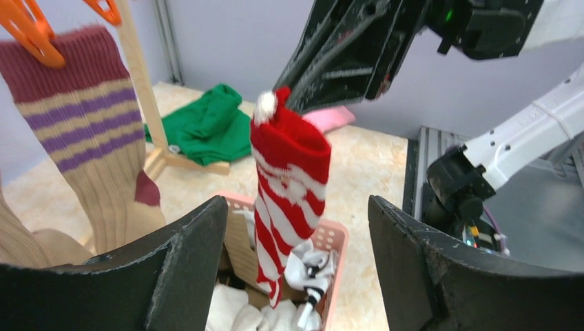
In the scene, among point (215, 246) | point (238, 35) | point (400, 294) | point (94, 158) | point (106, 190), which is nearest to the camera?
point (400, 294)

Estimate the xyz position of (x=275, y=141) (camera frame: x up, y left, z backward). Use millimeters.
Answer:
(12, 11, -149)

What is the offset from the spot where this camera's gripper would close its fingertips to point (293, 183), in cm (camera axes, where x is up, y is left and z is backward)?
(1.0, 0.2, -0.8)

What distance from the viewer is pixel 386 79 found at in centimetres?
21.3

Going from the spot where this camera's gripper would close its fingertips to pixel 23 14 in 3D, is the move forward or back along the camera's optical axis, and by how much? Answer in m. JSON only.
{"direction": "forward", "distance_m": 0.024}

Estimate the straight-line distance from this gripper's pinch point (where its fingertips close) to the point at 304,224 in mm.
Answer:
29

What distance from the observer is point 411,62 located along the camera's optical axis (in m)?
0.672

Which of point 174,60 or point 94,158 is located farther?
point 174,60

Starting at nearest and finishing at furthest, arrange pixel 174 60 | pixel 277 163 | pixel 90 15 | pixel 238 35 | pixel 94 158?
pixel 277 163
pixel 94 158
pixel 90 15
pixel 238 35
pixel 174 60

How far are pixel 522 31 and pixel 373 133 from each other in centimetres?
47.0

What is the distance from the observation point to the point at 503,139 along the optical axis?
15.85 inches

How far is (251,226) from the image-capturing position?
0.419 metres

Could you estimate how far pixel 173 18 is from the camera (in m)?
0.810

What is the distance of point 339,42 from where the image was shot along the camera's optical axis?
6.83 inches

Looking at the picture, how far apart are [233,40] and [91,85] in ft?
2.049

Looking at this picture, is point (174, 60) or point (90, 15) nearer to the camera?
point (90, 15)

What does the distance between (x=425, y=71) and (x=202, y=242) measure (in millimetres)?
698

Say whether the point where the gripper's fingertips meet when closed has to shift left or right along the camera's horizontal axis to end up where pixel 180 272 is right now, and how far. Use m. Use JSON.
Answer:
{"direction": "left", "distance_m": 0.036}

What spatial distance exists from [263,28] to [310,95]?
640 millimetres

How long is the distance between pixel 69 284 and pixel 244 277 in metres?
0.352

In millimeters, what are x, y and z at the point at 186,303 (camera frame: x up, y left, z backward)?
(-44, 36, -96)

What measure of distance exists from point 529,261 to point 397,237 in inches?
21.04

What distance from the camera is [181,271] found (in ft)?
0.298

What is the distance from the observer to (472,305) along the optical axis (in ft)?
0.200

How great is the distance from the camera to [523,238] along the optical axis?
520mm

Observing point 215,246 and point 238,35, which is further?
point 238,35

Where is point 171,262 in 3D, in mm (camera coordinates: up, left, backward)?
(-27, 35, -83)
